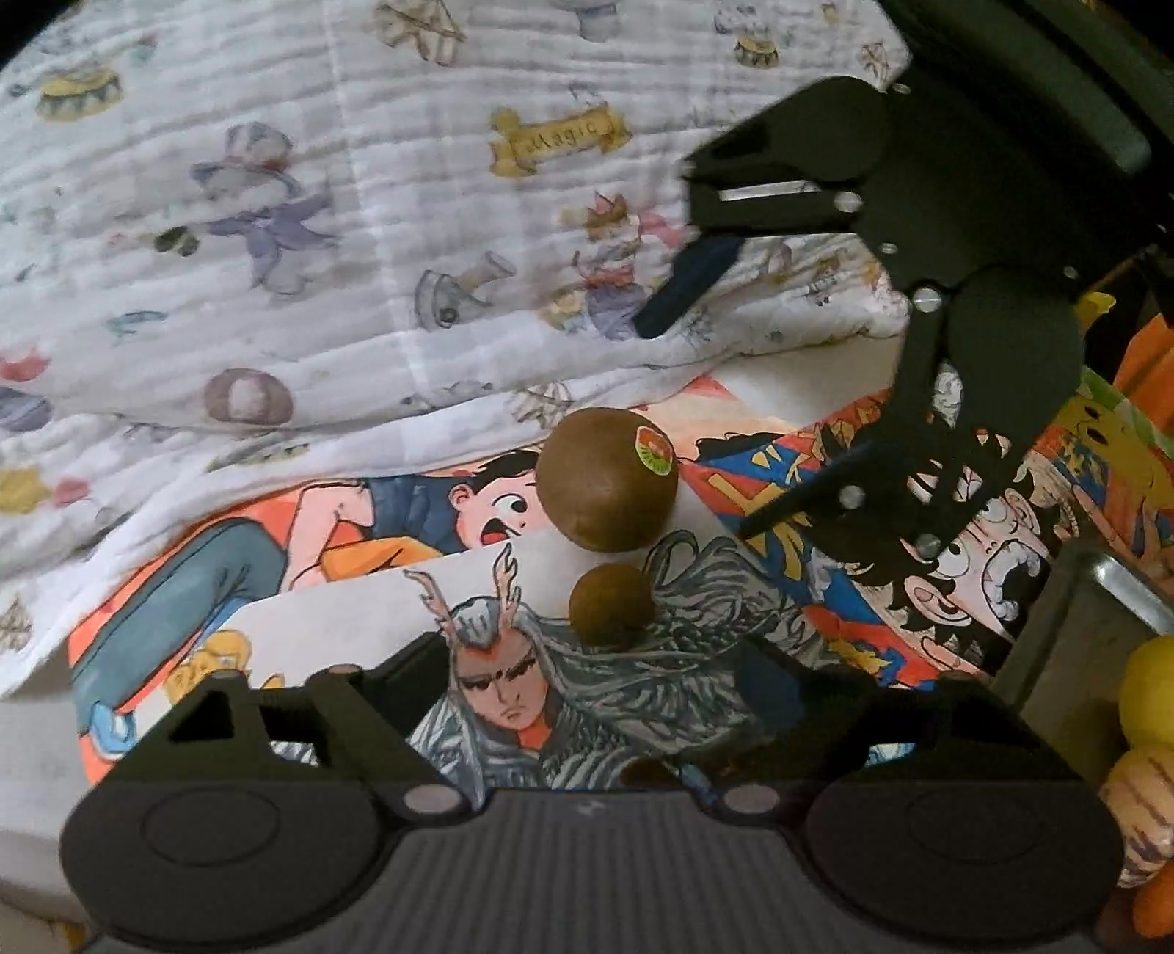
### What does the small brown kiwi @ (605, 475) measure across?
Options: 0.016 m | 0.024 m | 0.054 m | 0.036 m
0.054 m

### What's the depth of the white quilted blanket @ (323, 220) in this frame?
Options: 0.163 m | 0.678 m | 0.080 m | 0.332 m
0.163 m

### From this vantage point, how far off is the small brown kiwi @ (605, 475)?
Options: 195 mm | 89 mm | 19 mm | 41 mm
195 mm

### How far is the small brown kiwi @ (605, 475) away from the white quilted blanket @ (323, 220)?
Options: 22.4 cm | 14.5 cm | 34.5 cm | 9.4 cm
14.5 cm

